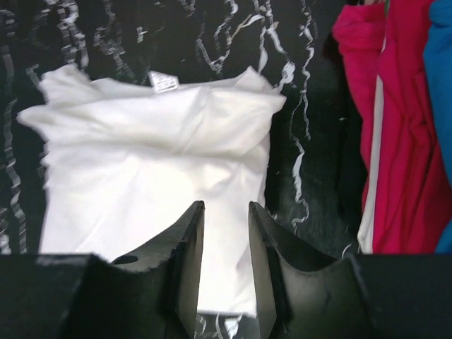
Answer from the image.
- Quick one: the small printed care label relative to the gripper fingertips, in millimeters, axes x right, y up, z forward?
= (-64, 109, 127)
